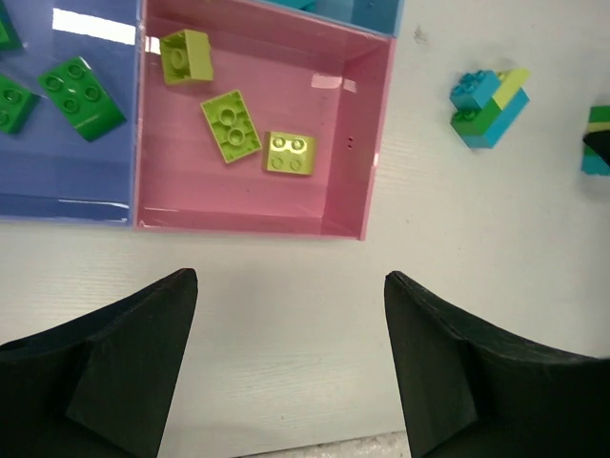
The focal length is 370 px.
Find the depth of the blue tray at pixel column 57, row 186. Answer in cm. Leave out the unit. 27.4
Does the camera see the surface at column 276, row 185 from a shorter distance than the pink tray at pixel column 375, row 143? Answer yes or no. No
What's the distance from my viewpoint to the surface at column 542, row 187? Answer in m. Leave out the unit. 0.440
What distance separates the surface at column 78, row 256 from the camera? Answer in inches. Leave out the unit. 11.5
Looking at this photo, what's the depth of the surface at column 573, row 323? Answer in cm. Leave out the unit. 51.9
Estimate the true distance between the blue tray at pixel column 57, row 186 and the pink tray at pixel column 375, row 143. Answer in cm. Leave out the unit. 23.7
